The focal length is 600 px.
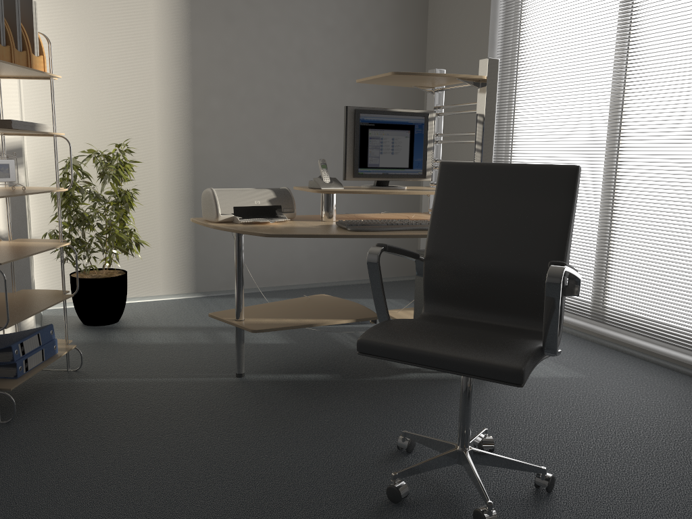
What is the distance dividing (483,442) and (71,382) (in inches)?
73.3

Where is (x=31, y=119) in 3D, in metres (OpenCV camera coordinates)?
(-2.00, -0.89, 3.82)

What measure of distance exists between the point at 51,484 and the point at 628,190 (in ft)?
10.3

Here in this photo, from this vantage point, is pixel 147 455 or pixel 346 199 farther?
pixel 346 199

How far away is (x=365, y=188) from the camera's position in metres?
3.15

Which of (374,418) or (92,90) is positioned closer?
(374,418)

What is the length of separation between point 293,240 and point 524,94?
6.59 ft

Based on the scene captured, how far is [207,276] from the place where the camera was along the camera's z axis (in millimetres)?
4485

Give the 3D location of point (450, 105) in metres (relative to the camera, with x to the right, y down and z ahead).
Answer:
(0.59, -0.87, 3.38)

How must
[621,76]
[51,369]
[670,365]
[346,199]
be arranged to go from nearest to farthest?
1. [51,369]
2. [670,365]
3. [621,76]
4. [346,199]

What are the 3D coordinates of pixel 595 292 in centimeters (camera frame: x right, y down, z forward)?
(157, 21, 376)

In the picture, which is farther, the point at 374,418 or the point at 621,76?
the point at 621,76

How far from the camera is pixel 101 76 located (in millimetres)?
3953

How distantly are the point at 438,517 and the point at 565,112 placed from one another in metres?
2.84

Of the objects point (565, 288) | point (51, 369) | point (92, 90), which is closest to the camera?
point (565, 288)

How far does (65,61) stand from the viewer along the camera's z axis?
12.6ft

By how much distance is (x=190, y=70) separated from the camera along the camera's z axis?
13.8 feet

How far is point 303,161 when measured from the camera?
467 centimetres

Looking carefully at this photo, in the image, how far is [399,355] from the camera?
1.69m

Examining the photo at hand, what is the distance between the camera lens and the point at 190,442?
221cm

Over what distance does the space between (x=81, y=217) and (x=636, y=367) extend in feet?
10.5

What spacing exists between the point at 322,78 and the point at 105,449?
3310 millimetres

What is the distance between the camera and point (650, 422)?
248 cm
